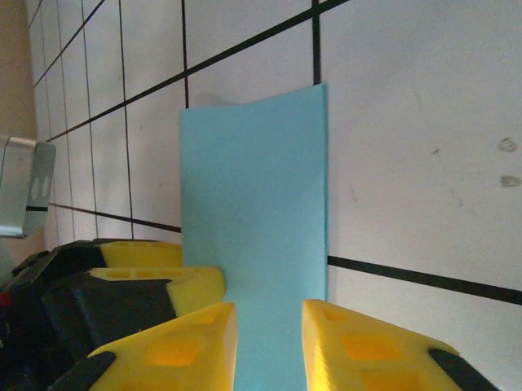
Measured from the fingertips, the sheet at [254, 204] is 76mm away.
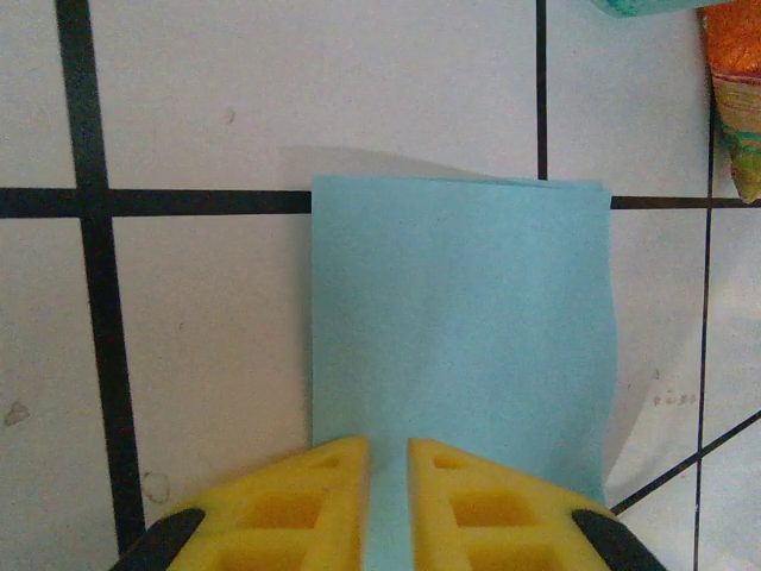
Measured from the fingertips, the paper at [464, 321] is 35mm away.
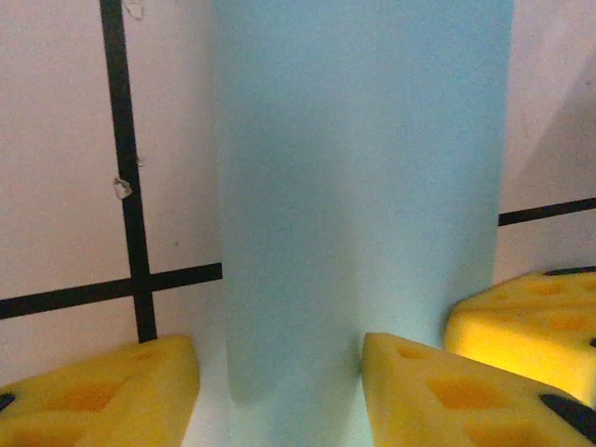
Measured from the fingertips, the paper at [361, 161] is 51mm away.
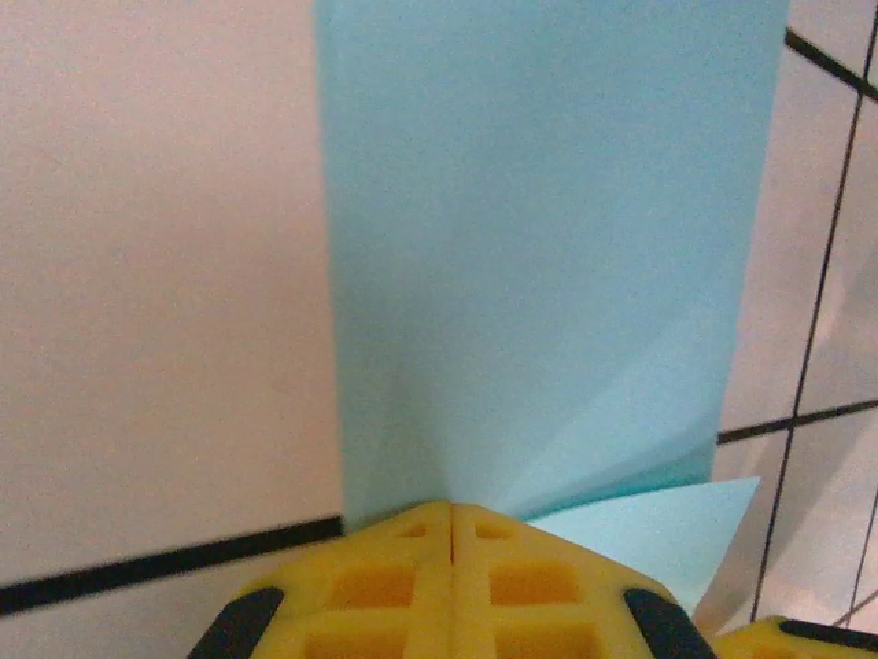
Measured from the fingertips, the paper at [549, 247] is 53mm away.
